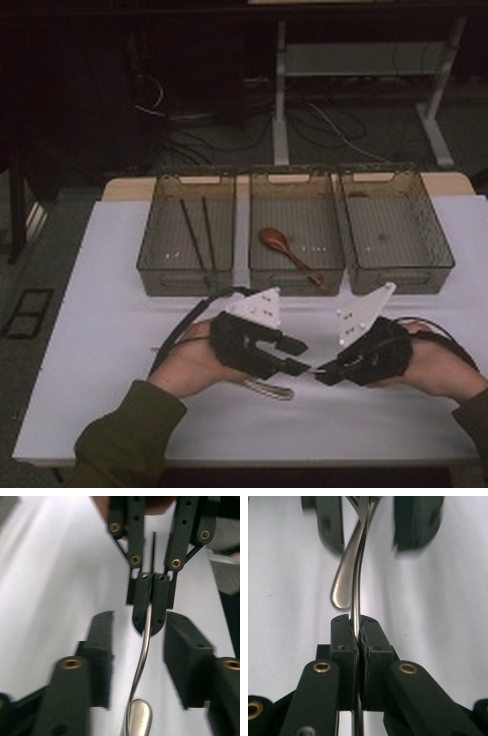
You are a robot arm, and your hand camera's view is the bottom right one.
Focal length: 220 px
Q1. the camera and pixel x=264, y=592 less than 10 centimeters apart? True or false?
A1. False

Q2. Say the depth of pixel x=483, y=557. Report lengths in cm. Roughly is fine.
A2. 19

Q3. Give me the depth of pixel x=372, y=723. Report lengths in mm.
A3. 120

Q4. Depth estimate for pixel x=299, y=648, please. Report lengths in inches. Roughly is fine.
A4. 6

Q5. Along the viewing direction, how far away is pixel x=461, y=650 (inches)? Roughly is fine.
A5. 6

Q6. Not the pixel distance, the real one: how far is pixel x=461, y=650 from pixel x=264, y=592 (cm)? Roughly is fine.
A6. 15

